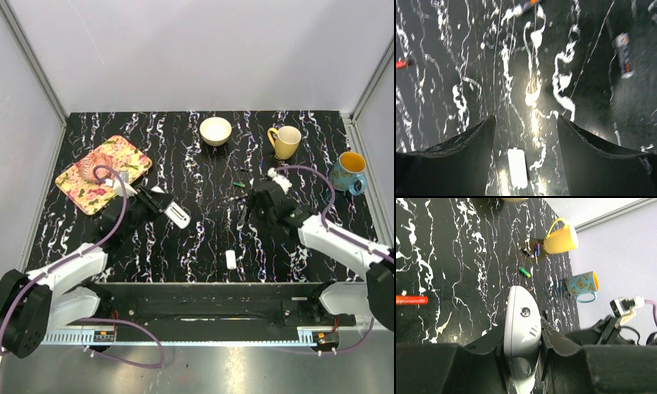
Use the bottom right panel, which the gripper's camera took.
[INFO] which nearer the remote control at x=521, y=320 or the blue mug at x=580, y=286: The remote control
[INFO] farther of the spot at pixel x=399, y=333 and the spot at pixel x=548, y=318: The spot at pixel x=548, y=318
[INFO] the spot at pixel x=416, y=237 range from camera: 21.7 centimetres
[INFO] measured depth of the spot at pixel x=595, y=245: 80.8 centimetres
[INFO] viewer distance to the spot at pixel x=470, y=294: 27.4 centimetres
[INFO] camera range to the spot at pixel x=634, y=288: 69.6 centimetres
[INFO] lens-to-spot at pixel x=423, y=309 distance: 20.8 centimetres
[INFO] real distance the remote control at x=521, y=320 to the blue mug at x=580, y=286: 61.0 centimetres
